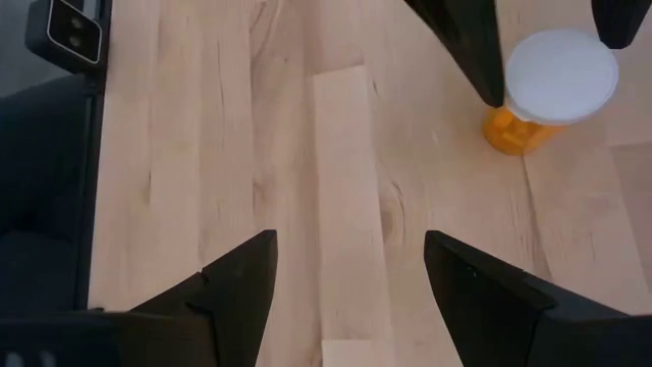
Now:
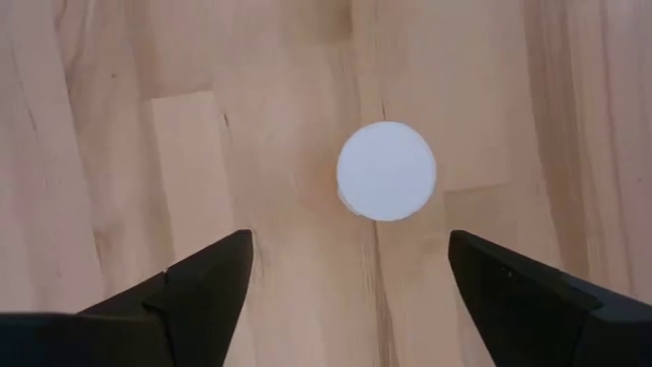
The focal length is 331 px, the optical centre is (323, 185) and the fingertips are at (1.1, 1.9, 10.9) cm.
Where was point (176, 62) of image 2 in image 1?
[336, 46]
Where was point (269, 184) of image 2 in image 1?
[412, 135]
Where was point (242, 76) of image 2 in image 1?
[391, 50]
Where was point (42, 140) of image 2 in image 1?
[226, 110]
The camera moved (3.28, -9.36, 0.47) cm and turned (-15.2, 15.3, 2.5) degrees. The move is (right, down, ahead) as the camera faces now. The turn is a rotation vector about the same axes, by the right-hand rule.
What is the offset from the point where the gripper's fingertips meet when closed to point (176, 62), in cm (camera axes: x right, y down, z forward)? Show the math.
In image 1: (336, 46)
Lens distortion: small
Corrected for the turn = (336, 46) rotated by (15.2, -15.3, -2.5) degrees = (230, -79)
Disparity in y = -79 − 62 = -141 px
Pixels from centre = -79 − 185 = -264 px
Depth = (focal length × move down − pixels from centre × move ahead) / disparity = (331 × (-9.36) − (-264) × 0.47) / (-141) = (-3098.16 − (-124.08)) / (-141) = -2974.08 / (-141) = 21.1 cm
Right of the camera = (x − centre x) × depth / focal length = (176 − 323) × 21.1 / 331 = -9.4 cm
Down from the camera = (y − centre y) × depth / focal length = (62 − 185) × 21.1 / 331 = -7.8 cm
Offset = (right, down, depth) − fingertips = (-9.4, -7.8, 21.1) − (1.1, 1.9, 10.9) = (-10.5, -9.7, 10.2) cm
If I closed now, would that point be between the fingertips? no
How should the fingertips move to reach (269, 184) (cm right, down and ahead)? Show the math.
In image 1: (412, 135)
Lens distortion: small
Corrected for the turn = (412, 135) rotated by (15.2, -15.3, -2.5) degrees = (320, 40)
Disparity in y = 40 − 184 = -144 px
Pixels from centre = 40 − 185 = -145 px
Depth = (focal length × move down − pixels from centre × move ahead) / disparity = (331 × (-9.36) − (-145) × 0.47) / (-144) = (-3098.16 − (-68.15)) / (-144) = -3030.01 / (-144) = 21.0 cm
Right of the camera = (x − centre x) × depth / focal length = (269 − 323) × 21.0 / 331 = -3.4 cm
Down from the camera = (y − centre y) × depth / focal length = (184 − 185) × 21.0 / 331 = -0.1 cm
Offset = (right, down, depth) − fingertips = (-3.4, -0.1, 21.0) − (1.1, 1.9, 10.9) = (-4.5, -2.0, 10.1) cm
If I closed now, would that point be between the fingertips? no
